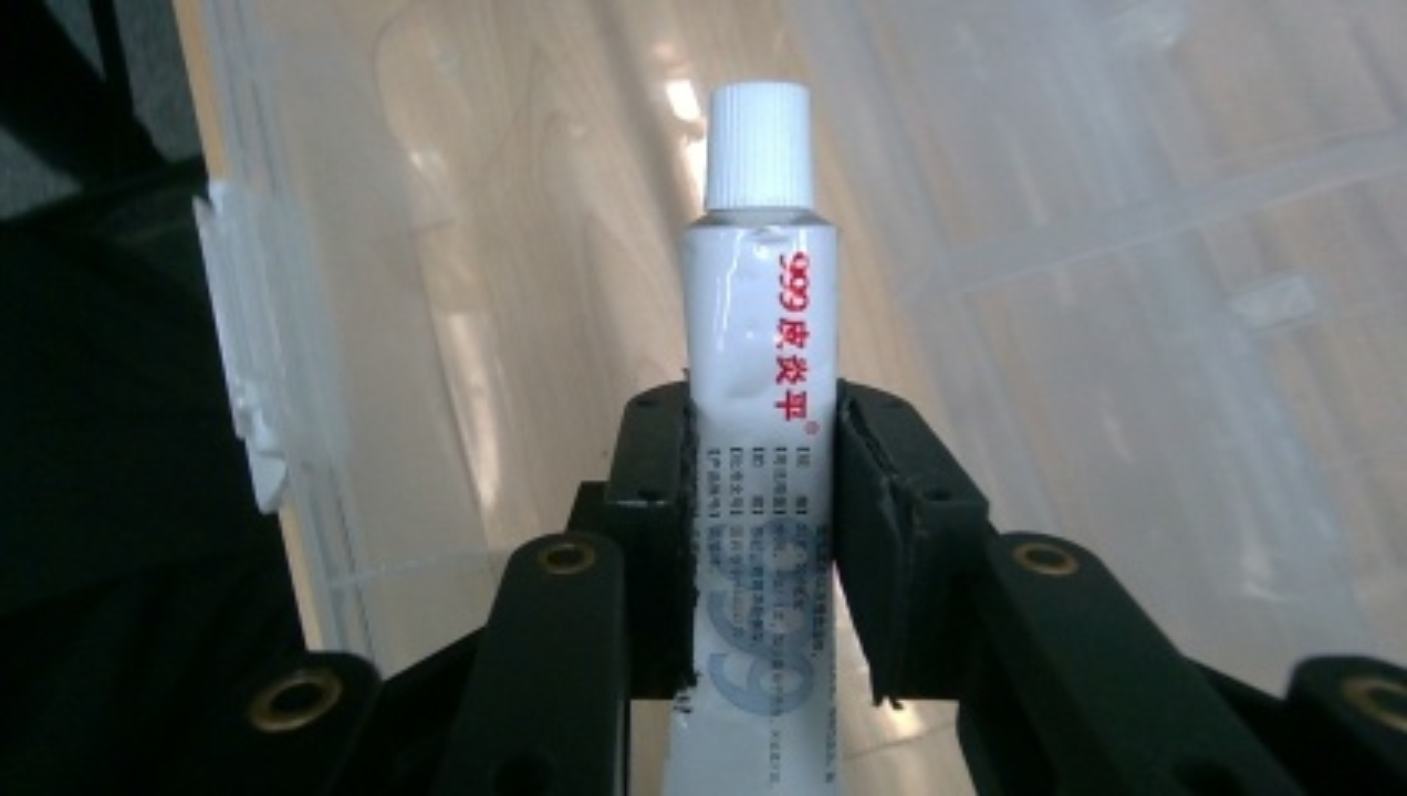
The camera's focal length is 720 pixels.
* **the white cap est. width:** 1.3 centimetres.
* **the white tube at (754, 721) → the white cap at (758, 114) length:** 7.7 centimetres.
